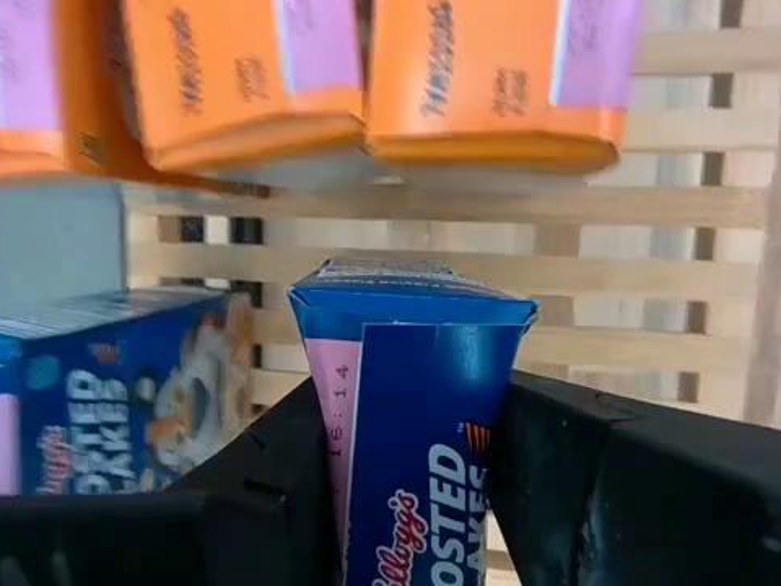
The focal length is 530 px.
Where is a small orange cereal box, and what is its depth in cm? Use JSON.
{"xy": [501, 72], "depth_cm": 8.5}
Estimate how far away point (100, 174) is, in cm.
11.3
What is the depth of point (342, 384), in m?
0.078
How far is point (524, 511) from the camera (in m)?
0.076
